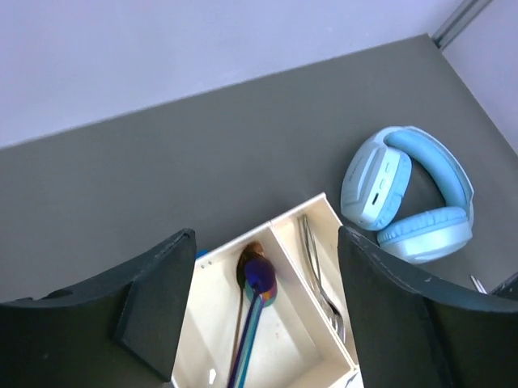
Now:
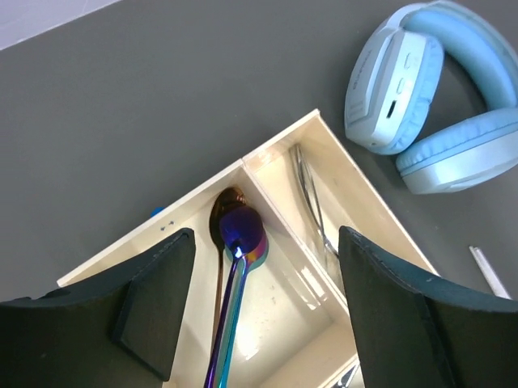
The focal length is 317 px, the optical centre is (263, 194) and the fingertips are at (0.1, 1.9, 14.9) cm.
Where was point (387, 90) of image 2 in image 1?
[372, 185]
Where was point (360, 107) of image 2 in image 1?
[353, 194]
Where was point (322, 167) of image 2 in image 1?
[322, 235]
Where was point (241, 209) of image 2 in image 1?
[259, 260]
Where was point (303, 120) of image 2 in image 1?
[314, 199]
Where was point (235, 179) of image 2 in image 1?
[260, 236]
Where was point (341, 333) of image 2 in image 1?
[328, 368]
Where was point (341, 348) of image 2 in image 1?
[327, 380]
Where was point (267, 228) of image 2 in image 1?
[278, 277]
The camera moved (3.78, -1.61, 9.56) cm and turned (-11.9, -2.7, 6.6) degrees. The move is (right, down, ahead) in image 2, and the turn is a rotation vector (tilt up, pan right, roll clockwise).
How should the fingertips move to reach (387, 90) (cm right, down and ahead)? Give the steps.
Match in image 1: (372, 185)
Lens distortion: small, but the shift is too small to rely on once the turn is undone
Depth by eye ≈ 25.3 cm
Right of the camera = (x - centre x) * depth / focal length = (387 - 263) * 25.3 / 317 = 9.9 cm
Down from the camera = (y - centre y) * depth / focal length = (90 - 194) * 25.3 / 317 = -8.3 cm
Offset = (right, down, depth) - fingertips = (9.9, -8.3, 25.3) - (0.1, 1.9, 14.9) = (9.8, -10.2, 10.4) cm
If I closed now, would that point be between the fingertips? no
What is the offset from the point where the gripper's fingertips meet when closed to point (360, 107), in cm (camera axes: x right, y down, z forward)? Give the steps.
Match in image 1: (353, 194)
Lens distortion: small
With the camera's turn undone = (353, 194) rotated by (11.9, 2.7, -6.6) degrees = (367, 115)
Disparity in y = 115 - 107 = 8 px, too small to triangulate
Depth by eye ≈ 27.6 cm
Right of the camera = (x - centre x) * depth / focal length = (360 - 263) * 27.6 / 317 = 8.4 cm
Down from the camera = (y - centre y) * depth / focal length = (107 - 194) * 27.6 / 317 = -7.6 cm
Offset = (right, down, depth) - fingertips = (8.4, -7.6, 27.6) - (0.1, 1.9, 14.9) = (8.3, -9.5, 12.7) cm
If I closed now, would that point be between the fingertips? no
